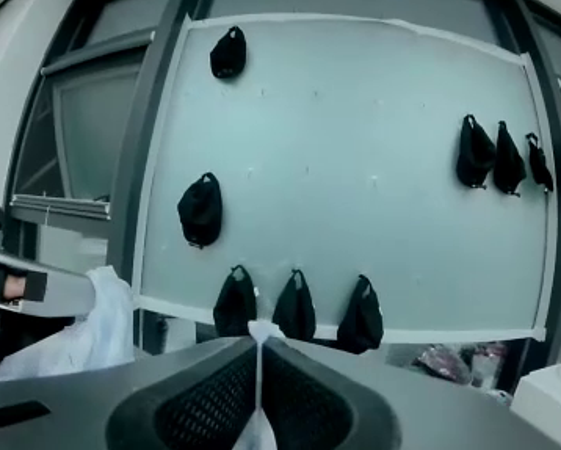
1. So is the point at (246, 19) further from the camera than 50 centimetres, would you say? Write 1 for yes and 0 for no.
1
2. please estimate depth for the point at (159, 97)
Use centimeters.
Somewhere near 78.8 centimetres.
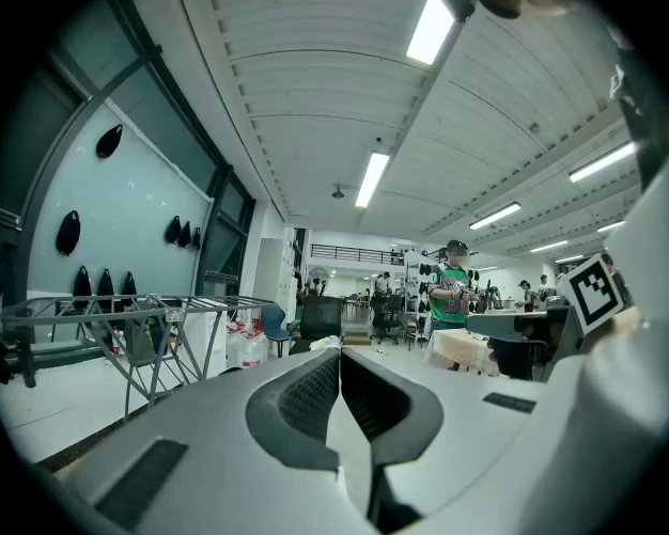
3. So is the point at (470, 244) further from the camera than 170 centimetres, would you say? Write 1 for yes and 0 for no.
1
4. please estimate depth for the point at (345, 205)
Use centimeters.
Somewhere near 328.0 centimetres.
